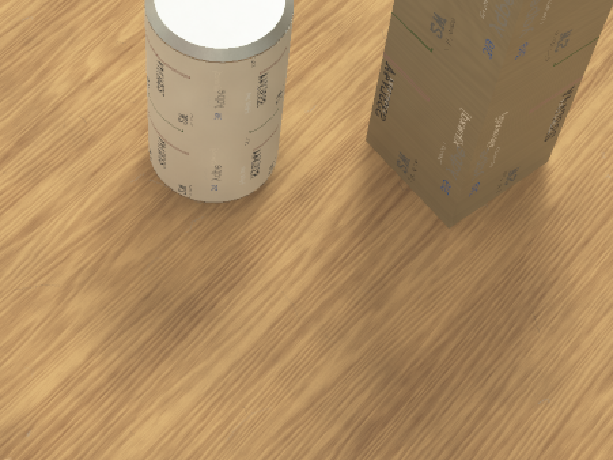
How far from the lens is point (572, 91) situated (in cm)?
67.9

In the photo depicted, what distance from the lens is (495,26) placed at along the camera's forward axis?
1.918ft

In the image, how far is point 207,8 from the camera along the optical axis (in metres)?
0.61

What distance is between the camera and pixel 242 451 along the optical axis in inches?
25.11

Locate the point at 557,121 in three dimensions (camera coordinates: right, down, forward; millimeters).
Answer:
(124, -53, 697)

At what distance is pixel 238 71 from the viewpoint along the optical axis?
612 millimetres

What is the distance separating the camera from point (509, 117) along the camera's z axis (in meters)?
0.65

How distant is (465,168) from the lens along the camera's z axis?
0.66m

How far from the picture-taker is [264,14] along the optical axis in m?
0.61

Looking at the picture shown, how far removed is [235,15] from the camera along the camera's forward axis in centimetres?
61.2

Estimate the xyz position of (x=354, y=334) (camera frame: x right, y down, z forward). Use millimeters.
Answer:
(23, 50, 674)

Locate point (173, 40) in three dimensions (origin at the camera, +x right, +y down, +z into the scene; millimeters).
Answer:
(-58, -82, 605)
